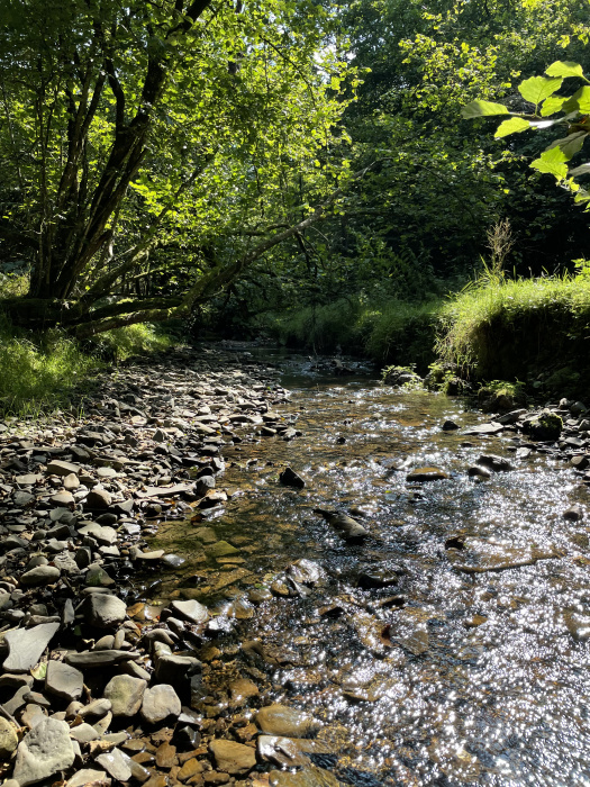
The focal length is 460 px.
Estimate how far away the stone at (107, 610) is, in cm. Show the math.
Opposite edges: (82, 607), (126, 607)
True span ≈ 23.6 cm
Span in the image = 126 − 82 = 44 px
Distance = focal length × true span ÷ span in the image = 460 × 23.6 ÷ 44 = 246.7 cm
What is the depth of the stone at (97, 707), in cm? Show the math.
Opposite edges: (78, 711), (111, 705)
True span ≈ 14.1 cm
Span in the image = √((111 − 78)² + (711 − 705)²) = 34 px
Distance = focal length × true span ÷ span in the image = 460 × 14.1 ÷ 34 = 190.8 cm
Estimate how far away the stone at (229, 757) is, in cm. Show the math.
Opposite edges: (209, 750), (254, 750)
True span ≈ 18.1 cm
Span in the image = 254 − 209 = 45 px
Distance = focal length × true span ÷ span in the image = 460 × 18.1 ÷ 45 = 185.0 cm
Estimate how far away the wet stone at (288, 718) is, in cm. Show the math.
Opposite edges: (254, 716), (321, 727)
True span ≈ 29.2 cm
Span in the image = √((321 − 254)² + (727 − 716)²) = 68 px
Distance = focal length × true span ÷ span in the image = 460 × 29.2 ÷ 68 = 197.5 cm
